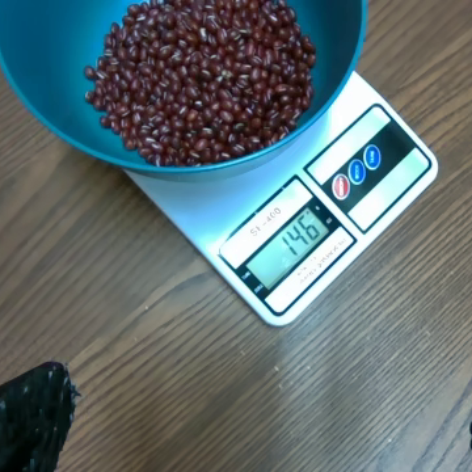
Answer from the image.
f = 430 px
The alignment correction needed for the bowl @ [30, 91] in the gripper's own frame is 11.0 centimetres to the left and 4.8 centimetres up.
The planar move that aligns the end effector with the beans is 4.2 centimetres to the left and 5.1 centimetres up.
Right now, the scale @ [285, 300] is 15.8 centimetres from the gripper tips.
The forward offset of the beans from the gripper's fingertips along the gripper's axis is 17.6 centimetres.
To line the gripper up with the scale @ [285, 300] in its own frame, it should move 0.3 centimetres to the right and 7.3 centimetres down.
